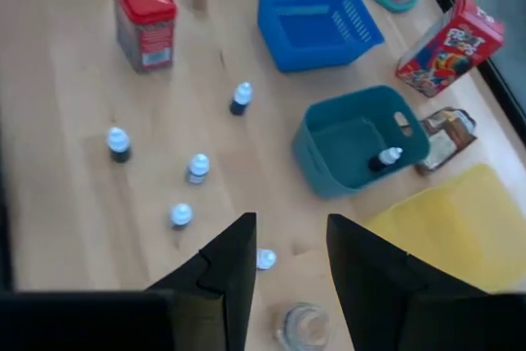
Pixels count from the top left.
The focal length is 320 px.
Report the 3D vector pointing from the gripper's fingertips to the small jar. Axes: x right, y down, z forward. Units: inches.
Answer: (0.9, 4.1, 5.6)
